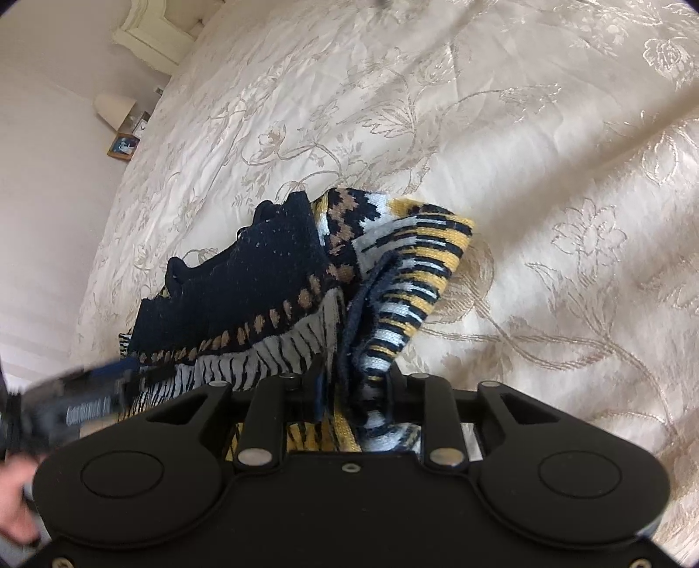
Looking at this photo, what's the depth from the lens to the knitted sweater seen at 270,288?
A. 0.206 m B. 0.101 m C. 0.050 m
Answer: A.
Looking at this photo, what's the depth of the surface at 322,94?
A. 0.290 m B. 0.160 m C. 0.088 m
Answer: A.
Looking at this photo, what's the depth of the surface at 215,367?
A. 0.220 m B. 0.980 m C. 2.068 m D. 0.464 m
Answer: A.
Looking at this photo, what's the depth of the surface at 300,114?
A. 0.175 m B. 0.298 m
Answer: B.
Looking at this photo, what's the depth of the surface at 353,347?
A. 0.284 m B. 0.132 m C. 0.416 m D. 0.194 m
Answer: B.
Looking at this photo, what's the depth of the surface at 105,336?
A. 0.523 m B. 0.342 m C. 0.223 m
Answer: A.
